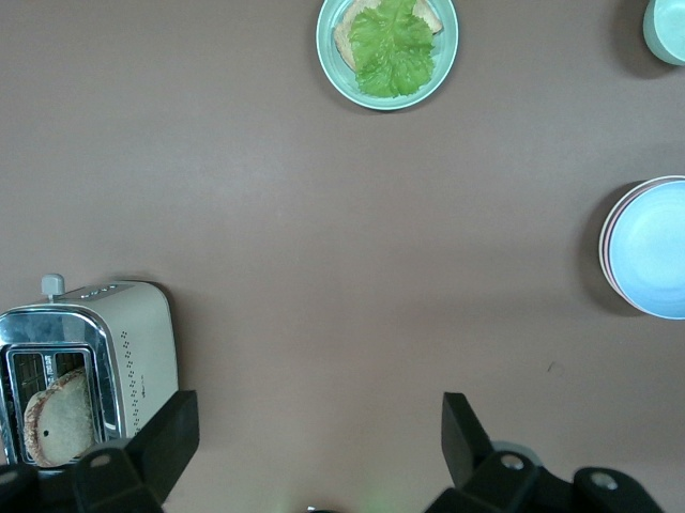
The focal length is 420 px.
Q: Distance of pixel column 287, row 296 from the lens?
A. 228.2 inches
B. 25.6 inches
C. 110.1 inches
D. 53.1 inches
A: B.
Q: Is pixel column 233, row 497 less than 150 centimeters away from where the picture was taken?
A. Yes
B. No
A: A.
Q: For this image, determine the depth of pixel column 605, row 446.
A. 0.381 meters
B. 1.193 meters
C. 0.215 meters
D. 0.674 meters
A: D.
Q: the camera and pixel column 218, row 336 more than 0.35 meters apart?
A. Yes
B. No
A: A.
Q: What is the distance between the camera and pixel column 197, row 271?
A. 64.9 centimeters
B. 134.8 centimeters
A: A.
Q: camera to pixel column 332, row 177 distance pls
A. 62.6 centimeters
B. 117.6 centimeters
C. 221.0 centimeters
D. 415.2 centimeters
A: A.
